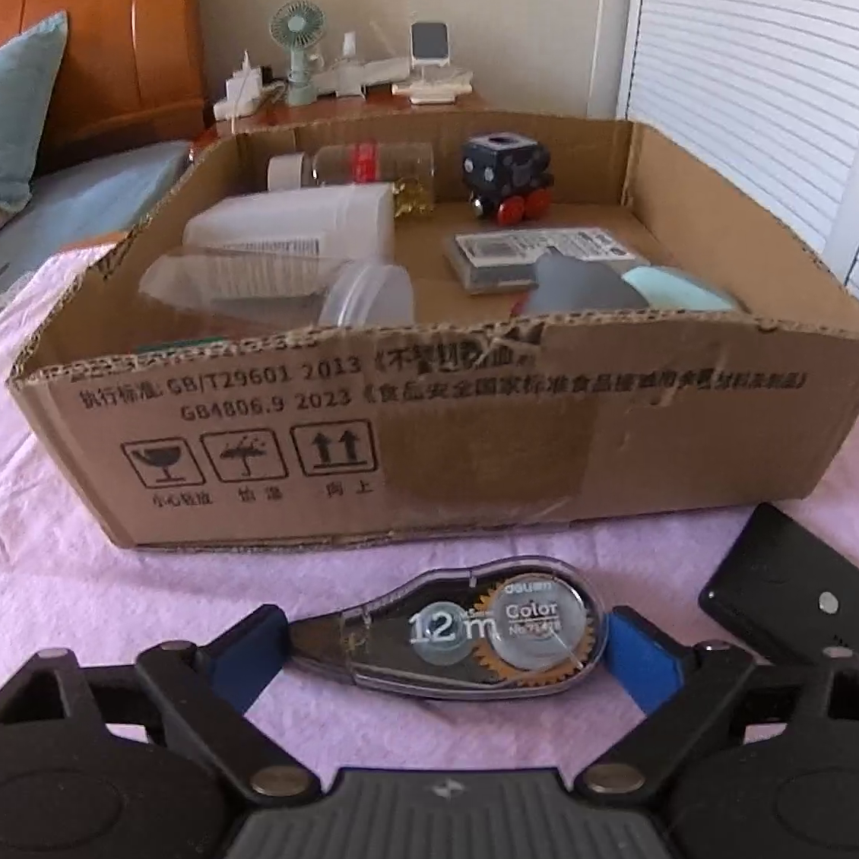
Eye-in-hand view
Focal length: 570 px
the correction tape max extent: 80 mm
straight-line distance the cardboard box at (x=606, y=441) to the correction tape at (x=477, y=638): 60 mm
